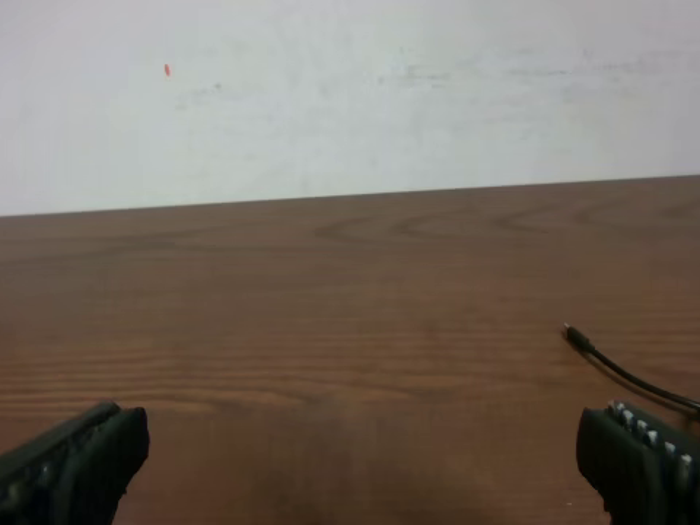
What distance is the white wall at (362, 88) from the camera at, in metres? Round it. 0.55 m from the camera.
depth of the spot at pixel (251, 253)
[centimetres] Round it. Maybe 50 cm.
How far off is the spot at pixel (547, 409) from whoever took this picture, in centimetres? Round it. It's 30 cm away.
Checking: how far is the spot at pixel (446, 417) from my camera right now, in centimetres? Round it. I'd estimate 30 cm.
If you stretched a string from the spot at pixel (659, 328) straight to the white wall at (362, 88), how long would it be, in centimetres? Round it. About 39 cm apart.
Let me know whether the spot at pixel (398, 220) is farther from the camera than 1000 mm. No
